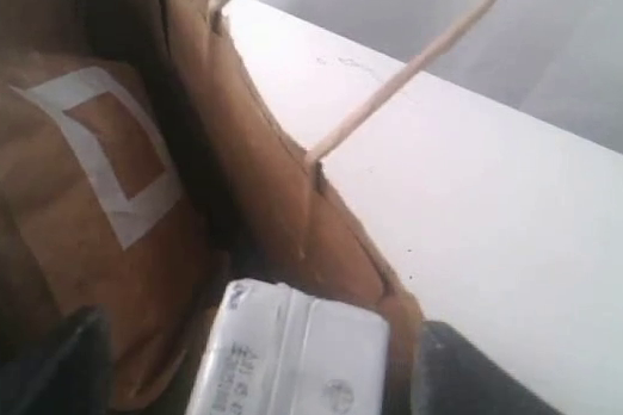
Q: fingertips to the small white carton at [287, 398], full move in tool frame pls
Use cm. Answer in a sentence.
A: That's 0.5cm to the right, 2.0cm down and 1.2cm forward.
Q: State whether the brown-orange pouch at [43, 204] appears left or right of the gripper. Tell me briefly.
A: Going by the photo, left.
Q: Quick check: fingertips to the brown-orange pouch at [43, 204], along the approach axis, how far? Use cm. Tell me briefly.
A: Roughly 7.2cm ahead of the tips.
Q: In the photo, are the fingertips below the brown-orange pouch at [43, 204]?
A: Yes.
